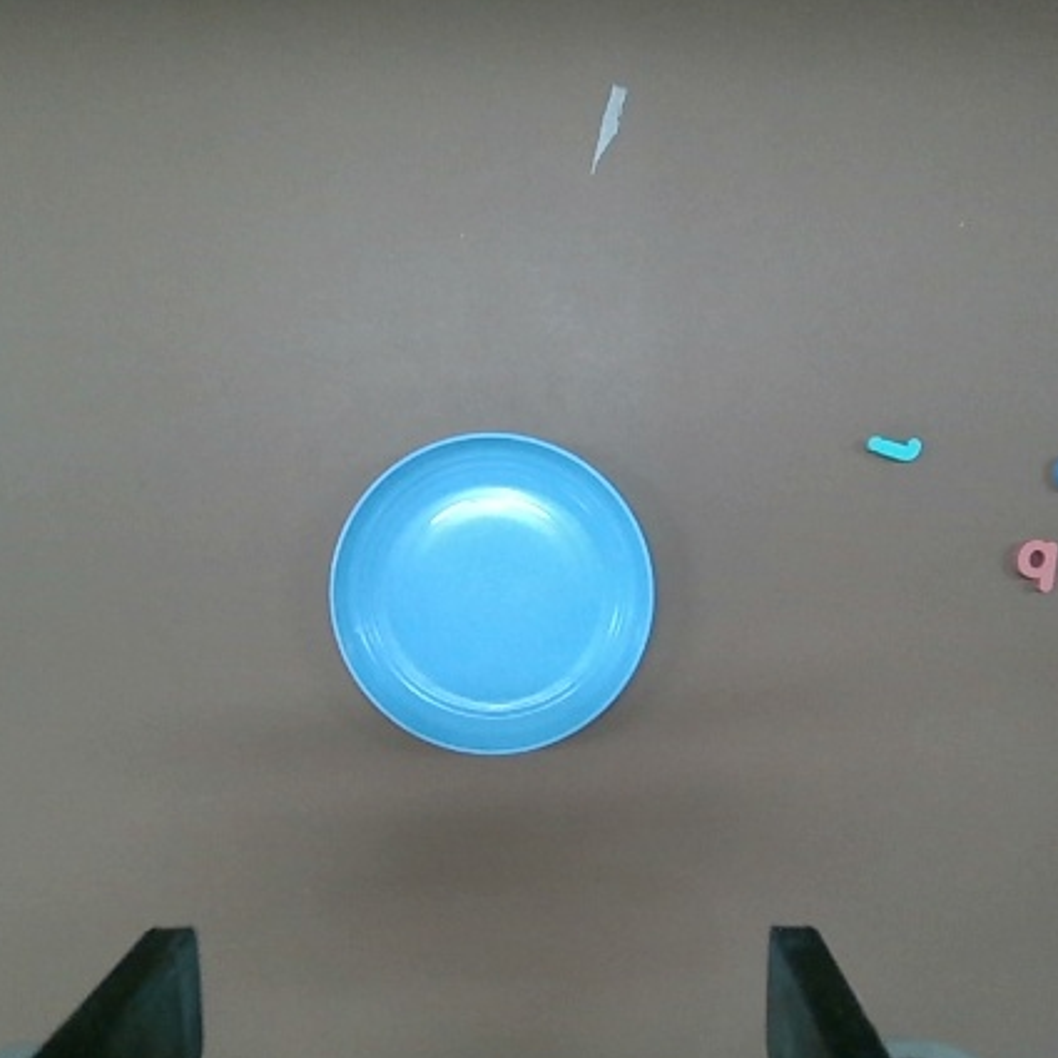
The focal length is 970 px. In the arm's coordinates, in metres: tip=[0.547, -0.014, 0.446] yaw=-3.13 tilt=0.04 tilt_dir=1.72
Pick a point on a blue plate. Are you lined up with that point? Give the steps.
Blue plate: at (494, 591)
Where the gripper would land: (527, 590)
Error right in the picture ≈ -0.021 m
Error up in the picture ≈ 0.000 m
Picture right, in the arm's axes = (cos(yaw), sin(yaw)) = (cos(-3.13), sin(-3.13)) = (-1.000, -0.012)
Picture up, in the arm's axes = (-sin(yaw), cos(yaw)) = (0.012, -1.000)
Move = error right * picture right + error up * picture up = -0.021 * (-1.000, -0.012) + 0.000 * (0.012, -1.000) = (0.021, 0.000) m
New position = tip + move = (0.547, -0.014) + (0.021, 0.000) = (0.568, -0.014) m
Distance to move = sqrt(0.021^2 + 0.000^2) = 0.021 m
Lined up (within 0.02 m)? 0.021 >= 0.02, so no
